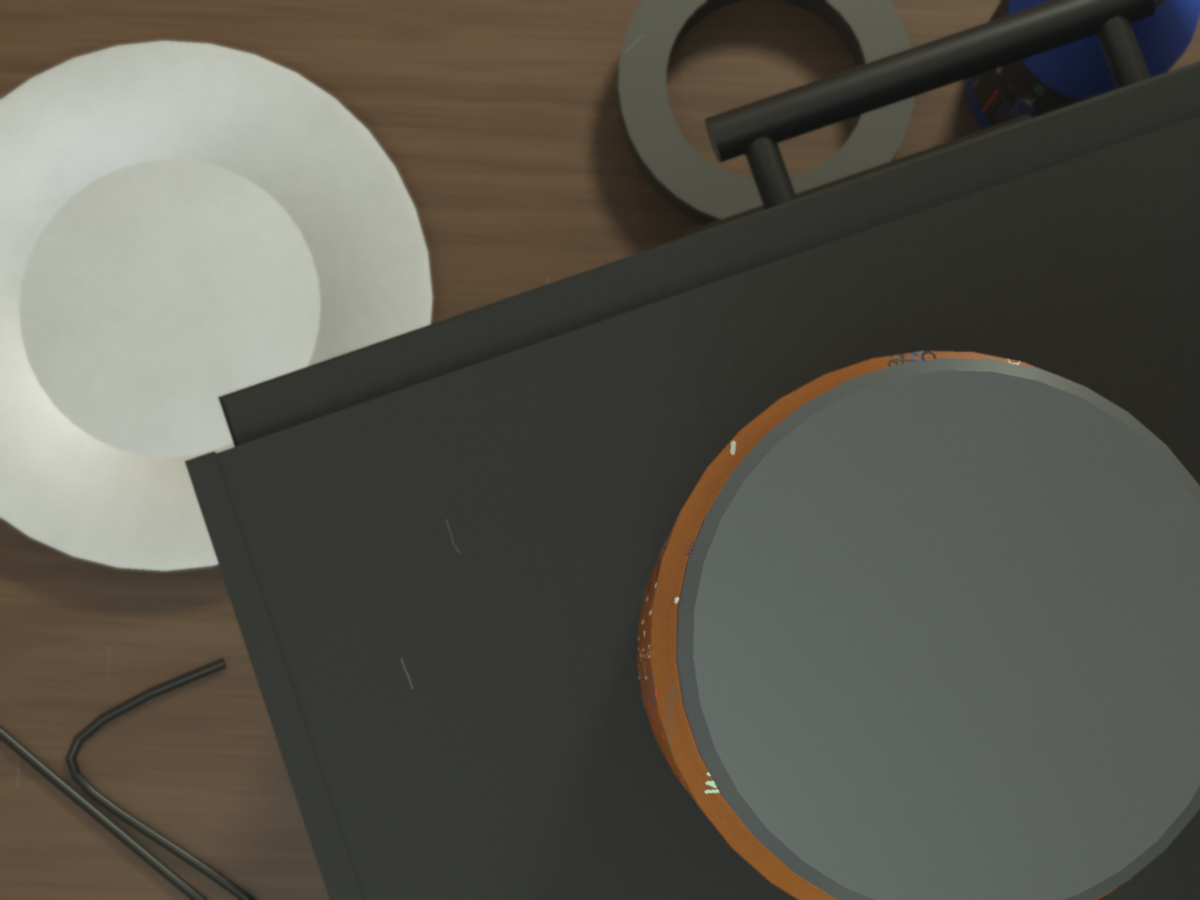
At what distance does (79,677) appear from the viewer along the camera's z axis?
910 mm

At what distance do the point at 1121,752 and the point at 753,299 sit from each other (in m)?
0.17

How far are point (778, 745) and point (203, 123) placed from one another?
64.0 centimetres

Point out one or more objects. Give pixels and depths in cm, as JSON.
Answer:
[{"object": "plate", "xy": [176, 278], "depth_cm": 92.0}]

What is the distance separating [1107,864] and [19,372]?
26.05 inches

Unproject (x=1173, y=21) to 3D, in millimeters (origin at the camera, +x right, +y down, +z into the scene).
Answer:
(191, -142, 800)

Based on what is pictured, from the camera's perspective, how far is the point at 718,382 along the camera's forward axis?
1.567 feet

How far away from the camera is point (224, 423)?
91.5cm

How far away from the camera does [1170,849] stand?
0.47 metres

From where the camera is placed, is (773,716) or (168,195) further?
(168,195)

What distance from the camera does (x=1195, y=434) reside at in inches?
18.77

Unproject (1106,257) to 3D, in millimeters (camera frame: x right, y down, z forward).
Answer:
(101, -38, 480)

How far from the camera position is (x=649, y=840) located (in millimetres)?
469

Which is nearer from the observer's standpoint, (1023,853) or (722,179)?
(1023,853)

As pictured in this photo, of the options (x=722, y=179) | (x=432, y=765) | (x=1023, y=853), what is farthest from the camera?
(x=722, y=179)

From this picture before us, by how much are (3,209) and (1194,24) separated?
443 mm

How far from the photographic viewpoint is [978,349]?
47.8cm

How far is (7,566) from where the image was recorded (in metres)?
0.91
